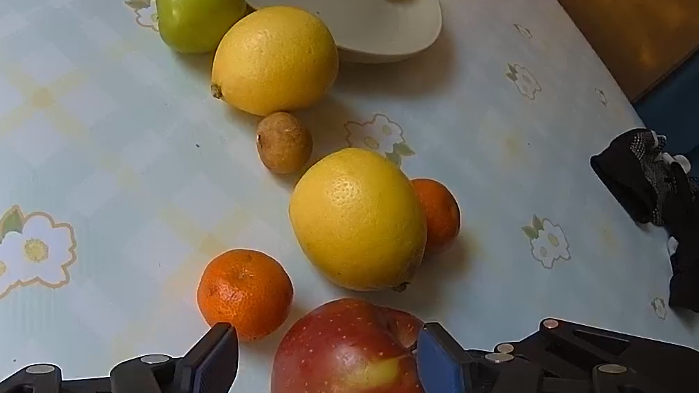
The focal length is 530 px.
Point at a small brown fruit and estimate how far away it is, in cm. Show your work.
Location: (283, 137)
Endpoints: (284, 112), (284, 174)
Span in pixels = 174 - 112 = 62 px
Actual span ≈ 2.9 cm
Depth = focal length · actual span / span in pixels = 530 · 2.9 / 62 = 24.8 cm
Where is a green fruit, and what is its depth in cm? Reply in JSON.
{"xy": [201, 4], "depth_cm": 24.0}
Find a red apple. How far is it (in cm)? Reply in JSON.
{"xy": [344, 390], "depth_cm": 16.1}
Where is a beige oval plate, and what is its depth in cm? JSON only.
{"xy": [376, 26], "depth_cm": 35.7}
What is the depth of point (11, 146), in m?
0.20
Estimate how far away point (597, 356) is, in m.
0.19
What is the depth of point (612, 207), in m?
0.40
